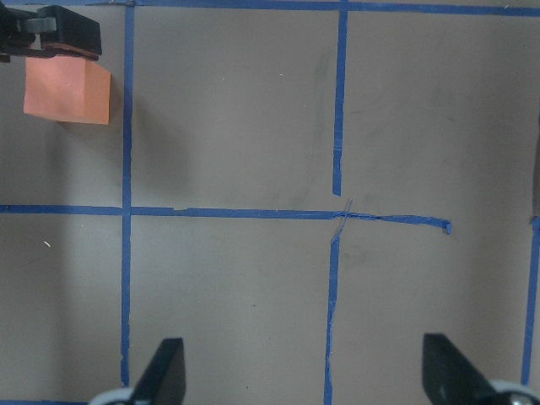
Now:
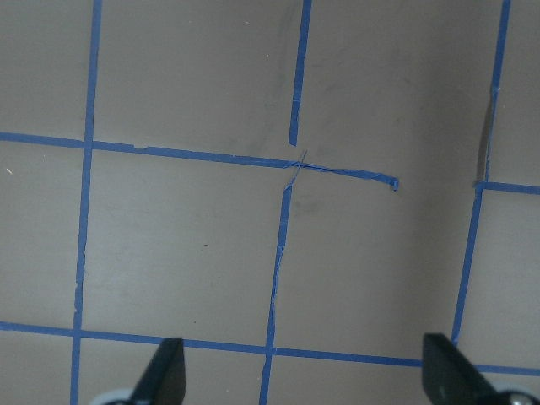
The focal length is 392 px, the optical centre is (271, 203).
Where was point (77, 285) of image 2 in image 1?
[122, 357]
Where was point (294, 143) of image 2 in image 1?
[338, 193]
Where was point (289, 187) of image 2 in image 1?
[337, 239]
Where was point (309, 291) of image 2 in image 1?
[365, 346]
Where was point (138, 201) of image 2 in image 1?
[181, 264]
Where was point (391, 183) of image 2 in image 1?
[444, 226]
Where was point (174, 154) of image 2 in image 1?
[215, 214]
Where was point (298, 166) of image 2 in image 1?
[344, 216]
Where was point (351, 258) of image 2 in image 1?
[407, 308]
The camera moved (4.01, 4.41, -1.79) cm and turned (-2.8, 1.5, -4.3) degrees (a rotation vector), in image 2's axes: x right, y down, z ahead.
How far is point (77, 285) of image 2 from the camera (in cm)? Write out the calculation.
Match in image 1: (122, 357)
Lens distortion: small
With the camera's turn undone = (122, 357) rotated by (2.8, -1.5, 4.3) degrees = (102, 325)
Shift in y = 325 - 285 = 40 px
Pixels from centre = 325 - 203 = 122 px
Depth = (focal length * move down - pixels from centre * move ahead) / shift = (392 * 4.41 - 122 * (-1.79)) / 40 = (1728.72 - (-218.38)) / 40 = 1947.1 / 40 = 48.7 cm
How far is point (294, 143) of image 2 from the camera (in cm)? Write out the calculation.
Match in image 1: (338, 193)
Lens distortion: small
With the camera's turn undone = (338, 193) rotated by (2.8, -1.5, 4.3) degrees = (329, 179)
Shift in y = 179 - 143 = 36 px
Pixels from centre = 179 - 203 = -24 px
Depth = (focal length * move down - pixels from centre * move ahead) / shift = (392 * 4.41 - (-24) * (-1.79)) / 36 = (1728.72 - 42.96) / 36 = 1685.76 / 36 = 46.8 cm
